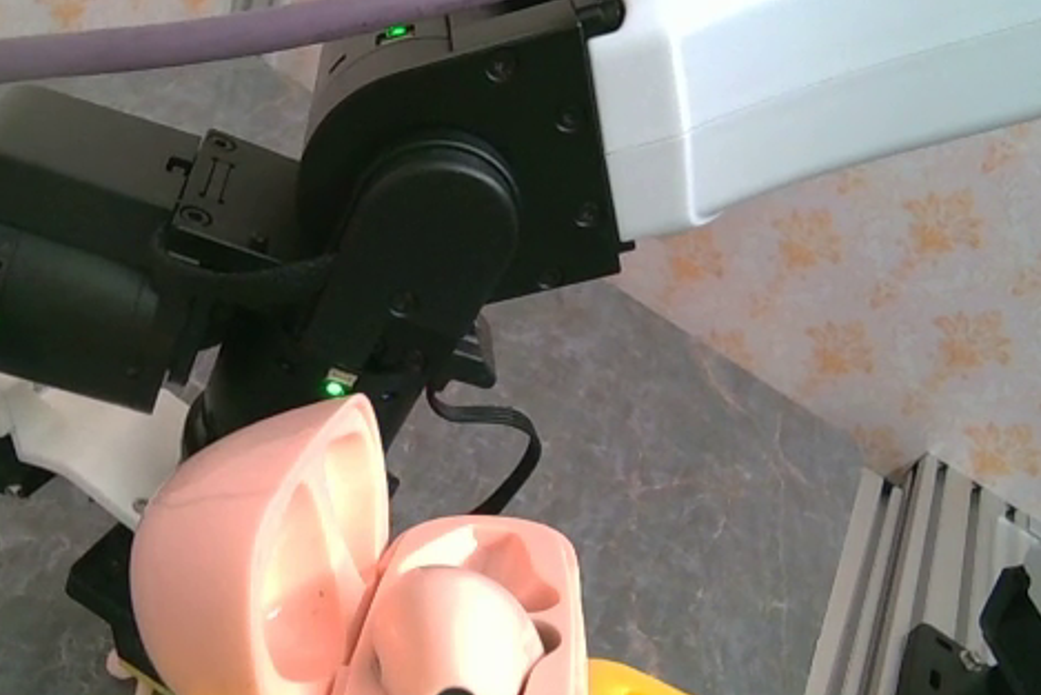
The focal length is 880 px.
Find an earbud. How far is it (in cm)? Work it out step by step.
Location: (456, 640)
Endpoints: (371, 615), (520, 689)
Size in pixels = √((520 − 371)² + (689 − 615)²) = 166 px
Real size ≈ 1.4 cm
Distance = focal length × real size ÷ size in pixels = 880 × 1.4 ÷ 166 = 7.4 cm
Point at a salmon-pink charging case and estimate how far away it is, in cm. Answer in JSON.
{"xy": [260, 573], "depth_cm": 6.8}
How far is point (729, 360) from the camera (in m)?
0.704
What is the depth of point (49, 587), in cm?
36.1
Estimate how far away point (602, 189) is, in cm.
18.0
